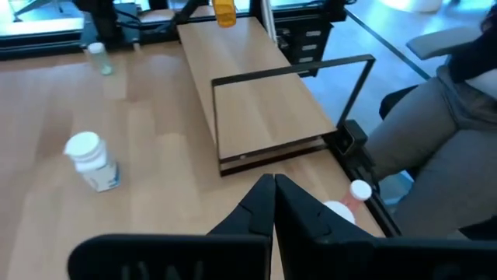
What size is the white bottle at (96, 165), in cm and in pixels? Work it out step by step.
Physical size ≈ 9.0 cm
Edges: (76, 134), (111, 188)
Size in pixels = √((111 − 76)² + (188 − 134)²) = 64 px
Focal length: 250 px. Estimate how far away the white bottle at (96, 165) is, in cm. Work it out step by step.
Depth = focal length × physical size ÷ size in pixels = 250 × 9.0 ÷ 64 = 35.2 cm
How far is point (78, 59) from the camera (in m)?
0.567
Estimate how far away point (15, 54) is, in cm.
54.9
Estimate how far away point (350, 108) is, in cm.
37.3
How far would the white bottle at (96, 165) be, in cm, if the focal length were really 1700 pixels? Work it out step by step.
Depth = focal length × physical size ÷ size in pixels = 1700 × 9.0 ÷ 64 = 239.1 cm
